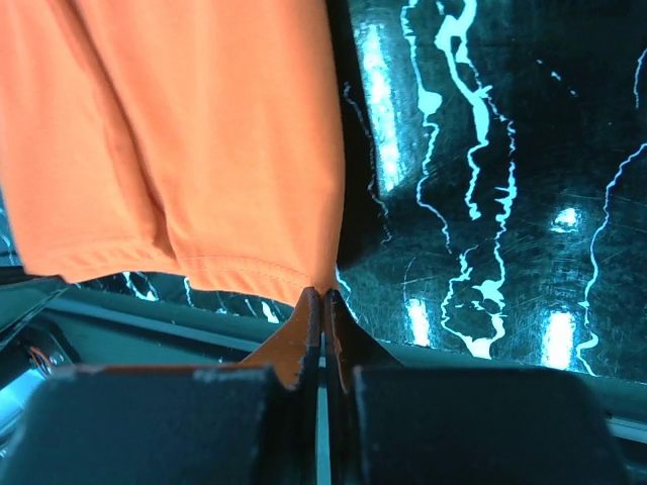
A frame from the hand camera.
Let me know the depth of the hem at pixel (243, 268). Reply in plain English.

The range from the camera to the hem at pixel (243, 268) is 175 mm.

Please tell me the depth of pixel (612, 37) as seen from the camera. Reply in plain English.

Looking through the camera, pixel (612, 37) is about 92 mm away.

Depth difference? pixel (157, 349) vs. pixel (478, 108). Reply in plain English.

The depth of pixel (157, 349) minus the depth of pixel (478, 108) comes out to 186 mm.

Find the distance between pixel (27, 81) and the camera. Reply in plain English.

Relative to the camera, pixel (27, 81) sits at a depth of 182 mm.

how far apart the hem at pixel (243, 268) and pixel (604, 313)
Reply in plain English.

The Euclidean distance from the hem at pixel (243, 268) to pixel (604, 313) measures 136 mm.

Please estimate how far pixel (27, 81) lies from pixel (509, 248). Reply in plain English.

In the real scene, pixel (27, 81) and pixel (509, 248) are separated by 220 mm, point to point.

